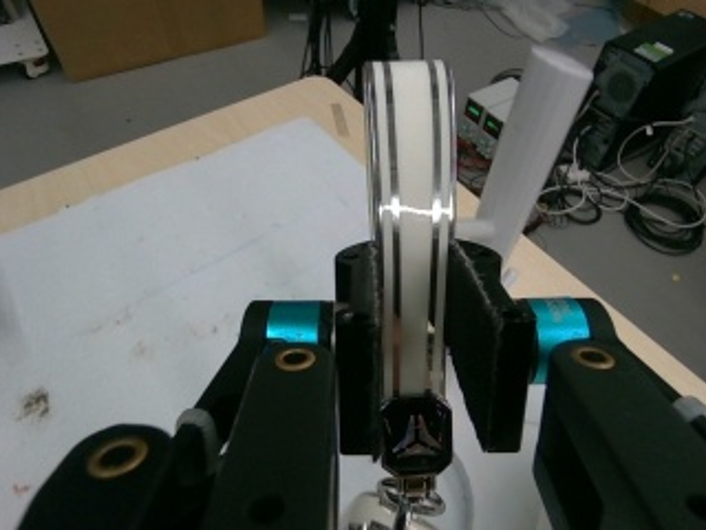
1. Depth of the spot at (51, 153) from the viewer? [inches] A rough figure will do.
58 inches
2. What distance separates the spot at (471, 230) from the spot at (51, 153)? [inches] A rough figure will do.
64 inches
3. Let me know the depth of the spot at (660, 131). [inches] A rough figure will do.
53 inches
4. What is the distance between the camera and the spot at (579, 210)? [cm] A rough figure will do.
133 centimeters
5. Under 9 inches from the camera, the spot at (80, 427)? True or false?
false
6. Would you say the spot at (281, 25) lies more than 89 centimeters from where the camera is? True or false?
true
